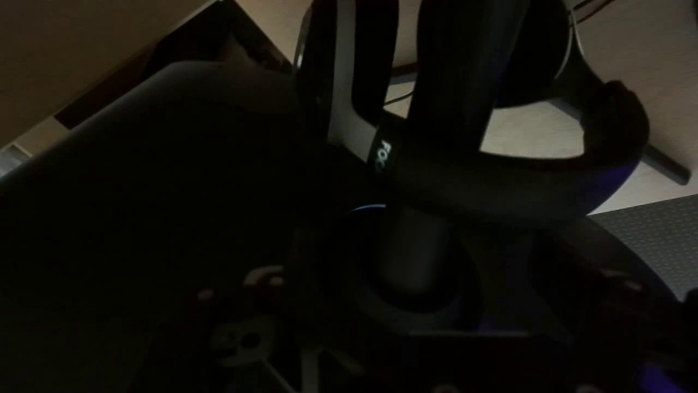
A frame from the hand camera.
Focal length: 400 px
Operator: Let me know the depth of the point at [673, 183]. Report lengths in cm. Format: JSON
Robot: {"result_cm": 50.2}
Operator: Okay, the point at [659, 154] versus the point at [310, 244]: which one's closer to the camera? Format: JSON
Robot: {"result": "point at [310, 244]"}
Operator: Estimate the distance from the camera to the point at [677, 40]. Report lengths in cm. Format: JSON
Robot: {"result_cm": 39.7}
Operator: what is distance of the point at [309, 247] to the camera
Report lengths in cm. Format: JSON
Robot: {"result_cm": 13.7}
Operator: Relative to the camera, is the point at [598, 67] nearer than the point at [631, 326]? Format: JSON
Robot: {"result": false}
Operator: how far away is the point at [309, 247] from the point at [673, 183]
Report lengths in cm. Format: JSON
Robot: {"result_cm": 55.7}
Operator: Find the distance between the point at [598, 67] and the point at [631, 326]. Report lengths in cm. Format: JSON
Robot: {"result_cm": 44.6}
